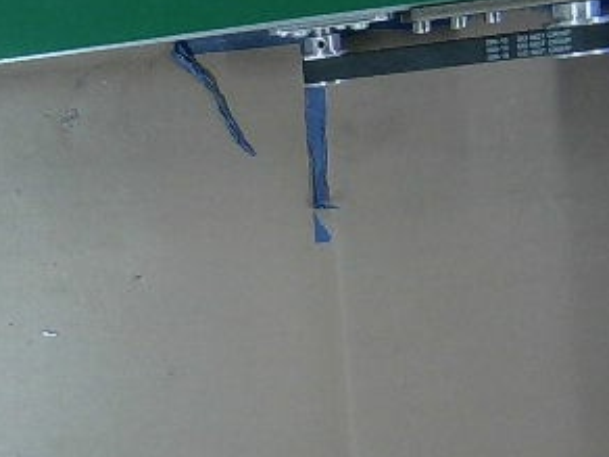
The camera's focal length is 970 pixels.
> What's the length of the vector from point (276, 437) to point (491, 316)?
(1) 12 cm
(2) 23 cm
1
> From where this photo was taken, how far away is point (503, 65)?
(1) 157 cm
(2) 86 cm
(3) 47 cm
3
> What is the distance between the camera and point (491, 316)?
(1) 73 cm
(2) 108 cm
(3) 161 cm
(4) 49 cm
4
> Find the depth of point (169, 82).
(1) 22 cm
(2) 46 cm
(3) 11 cm
2
> Point (276, 437) — depth?
(1) 49 cm
(2) 25 cm
(3) 97 cm
(4) 13 cm
1
> So how far away from us is point (551, 376) in this picture?
(1) 25 cm
(2) 101 cm
(3) 50 cm
(4) 204 cm
3
> Tell me the distance from the viewpoint to point (74, 180).
(1) 26 cm
(2) 46 cm
2
> what is distance between point (503, 65) and point (551, 376)
(1) 3 cm
(2) 16 cm
(3) 9 cm
(4) 6 cm
2
